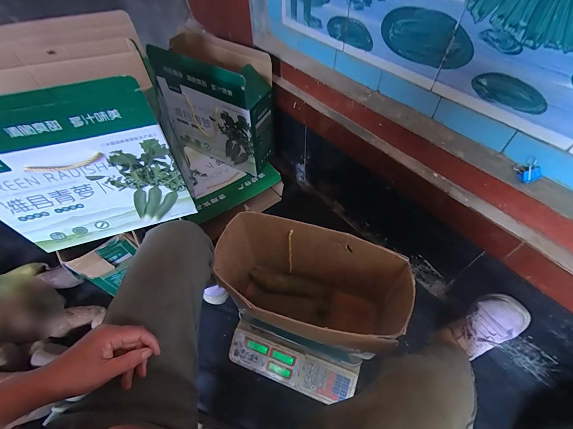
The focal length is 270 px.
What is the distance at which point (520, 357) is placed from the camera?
2.179ft

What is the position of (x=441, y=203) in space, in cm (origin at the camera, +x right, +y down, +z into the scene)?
(37.9, -2.6, 66.6)

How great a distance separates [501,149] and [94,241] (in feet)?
2.817

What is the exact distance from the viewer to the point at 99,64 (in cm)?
46.5

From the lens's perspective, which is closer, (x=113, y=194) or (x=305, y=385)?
(x=113, y=194)

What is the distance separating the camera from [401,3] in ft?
1.662

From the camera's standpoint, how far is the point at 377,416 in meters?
0.339

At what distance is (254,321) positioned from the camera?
2.266ft

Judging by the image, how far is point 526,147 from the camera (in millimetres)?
467

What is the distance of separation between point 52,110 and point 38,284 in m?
0.624

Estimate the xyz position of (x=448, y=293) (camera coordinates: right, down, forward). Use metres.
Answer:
(0.456, 0.223, 0.767)

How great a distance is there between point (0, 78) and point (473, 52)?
2.507ft

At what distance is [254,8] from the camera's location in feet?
2.477

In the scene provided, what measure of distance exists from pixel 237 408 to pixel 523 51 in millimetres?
898

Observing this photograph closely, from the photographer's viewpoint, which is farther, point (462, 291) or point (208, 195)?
point (208, 195)

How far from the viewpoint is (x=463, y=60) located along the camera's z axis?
47.5 centimetres

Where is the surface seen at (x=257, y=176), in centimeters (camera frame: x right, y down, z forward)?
(-10.0, -13.3, 94.8)

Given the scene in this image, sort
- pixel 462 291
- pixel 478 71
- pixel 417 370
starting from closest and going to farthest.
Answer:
pixel 417 370 → pixel 478 71 → pixel 462 291

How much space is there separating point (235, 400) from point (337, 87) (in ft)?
2.675

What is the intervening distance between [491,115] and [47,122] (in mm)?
722

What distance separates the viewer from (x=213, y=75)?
686mm

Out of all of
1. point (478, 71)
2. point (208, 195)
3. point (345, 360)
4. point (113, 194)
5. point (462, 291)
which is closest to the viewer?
point (478, 71)

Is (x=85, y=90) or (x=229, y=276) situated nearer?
(x=85, y=90)
